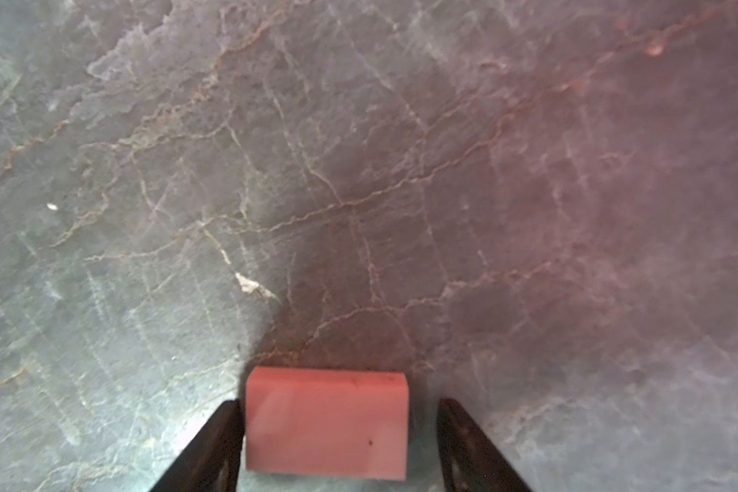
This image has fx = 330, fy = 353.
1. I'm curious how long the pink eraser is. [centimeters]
Approximately 4 cm.
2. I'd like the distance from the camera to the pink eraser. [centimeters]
Maybe 9 cm.
